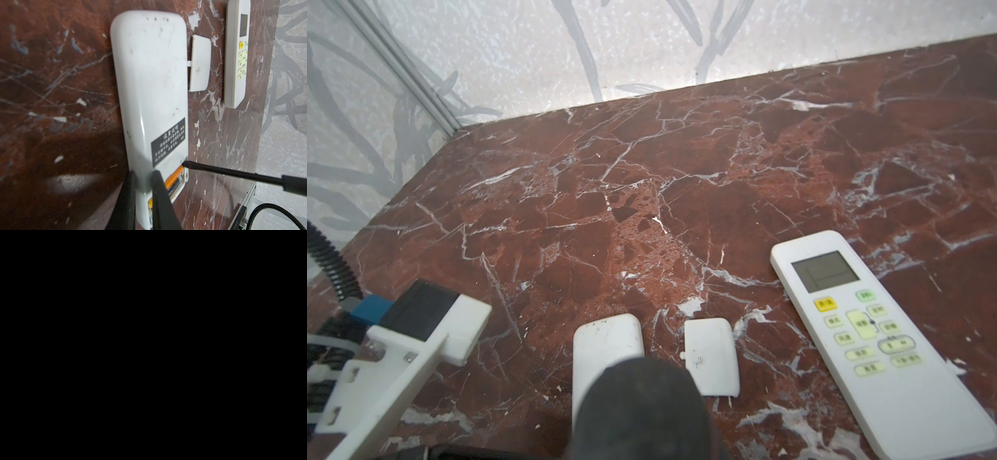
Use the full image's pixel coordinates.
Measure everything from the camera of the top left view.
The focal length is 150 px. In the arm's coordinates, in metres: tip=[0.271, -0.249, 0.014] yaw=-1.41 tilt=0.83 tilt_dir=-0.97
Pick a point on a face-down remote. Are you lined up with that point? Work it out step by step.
Face-down remote: pixel (149, 69)
Spot straight below the gripper: (143, 181)
Gap right in the picture ≈ 0.000 m
Gap up in the picture ≈ 0.063 m
Picture right, in the arm's axes = (cos(yaw), sin(yaw)) = (cos(-1.41), sin(-1.41)) = (0.160, -0.987)
Picture up, in the arm's axes = (-sin(yaw), cos(yaw)) = (0.987, 0.160)
Move = gap right * picture right + gap up * picture up = 0.000 * (0.160, -0.987) + 0.063 * (0.987, 0.160) = (0.062, 0.010) m
New position = tip + move = (0.271, -0.249) + (0.062, 0.010) = (0.333, -0.239) m
Length of the move = sqrt(0.062^2 + 0.010^2) = 0.063 m
Lined up (within 0.02 m)? 0.063 >= 0.02, so no
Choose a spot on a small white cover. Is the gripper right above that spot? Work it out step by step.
Small white cover: pixel (199, 62)
Spot straight below the gripper: (143, 181)
Gap right in the picture ≈ 0.082 m
Gap up in the picture ≈ 0.069 m
Picture right, in the arm's axes = (cos(yaw), sin(yaw)) = (cos(-1.41), sin(-1.41)) = (0.160, -0.987)
Picture up, in the arm's axes = (-sin(yaw), cos(yaw)) = (0.987, 0.160)
Move = gap right * picture right + gap up * picture up = 0.082 * (0.160, -0.987) + 0.069 * (0.987, 0.160) = (0.081, -0.070) m
New position = tip + move = (0.271, -0.249) + (0.081, -0.070) = (0.352, -0.319) m
Length of the move = sqrt(0.081^2 + (-0.070)^2) = 0.107 m
Lined up (within 0.02 m)? 0.107 >= 0.02, so no
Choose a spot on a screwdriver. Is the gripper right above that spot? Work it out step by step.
Screwdriver: pixel (236, 173)
Spot straight below the gripper: (143, 181)
Gap right in the picture ≈ 0.062 m
Gap up in the picture ≈ -0.009 m, ignoring height (the point only appears above the landing spot because of the viewpoint)
Picture right, in the arm's axes = (cos(yaw), sin(yaw)) = (cos(-1.41), sin(-1.41)) = (0.160, -0.987)
Picture up, in the arm's axes = (-sin(yaw), cos(yaw)) = (0.987, 0.160)
Move = gap right * picture right + gap up * picture up = 0.062 * (0.160, -0.987) + (-0.009) * (0.987, 0.160) = (0.001, -0.063) m
New position = tip + move = (0.271, -0.249) + (0.001, -0.063) = (0.272, -0.312) m
Length of the move = sqrt(0.001^2 + (-0.063)^2) = 0.063 m
Lined up (within 0.02 m)? 0.063 >= 0.02, so no
